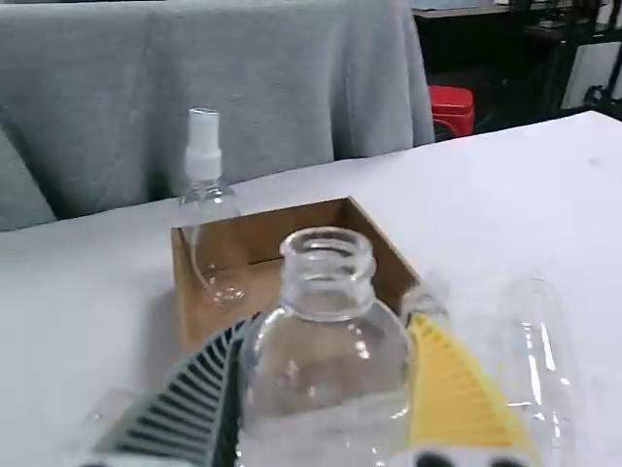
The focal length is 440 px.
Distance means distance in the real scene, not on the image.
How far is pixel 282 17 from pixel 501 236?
300mm

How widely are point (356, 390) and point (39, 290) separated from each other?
14.45 inches

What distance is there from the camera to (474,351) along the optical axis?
309 mm

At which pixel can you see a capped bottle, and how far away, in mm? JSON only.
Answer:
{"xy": [204, 209], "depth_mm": 310}

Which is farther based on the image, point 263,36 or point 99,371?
point 263,36

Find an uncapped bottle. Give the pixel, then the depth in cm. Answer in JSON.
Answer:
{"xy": [326, 360], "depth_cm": 12.1}

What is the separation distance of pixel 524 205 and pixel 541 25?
1.664 meters

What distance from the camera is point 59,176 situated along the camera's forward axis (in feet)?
1.483

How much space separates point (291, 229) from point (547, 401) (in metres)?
0.226

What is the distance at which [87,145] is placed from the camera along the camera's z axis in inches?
17.26

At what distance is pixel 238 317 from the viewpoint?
34.5 centimetres

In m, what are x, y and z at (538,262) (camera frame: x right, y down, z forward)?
(0.198, 0.023, 0.385)

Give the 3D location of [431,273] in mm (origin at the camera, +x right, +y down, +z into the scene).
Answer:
(103, 33, 381)

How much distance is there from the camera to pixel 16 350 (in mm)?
329

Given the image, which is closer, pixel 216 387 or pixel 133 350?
pixel 216 387

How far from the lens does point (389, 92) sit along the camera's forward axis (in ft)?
1.738

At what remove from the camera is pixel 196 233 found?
0.320m

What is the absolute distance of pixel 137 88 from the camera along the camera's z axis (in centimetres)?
42.0

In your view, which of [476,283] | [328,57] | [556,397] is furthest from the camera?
[328,57]
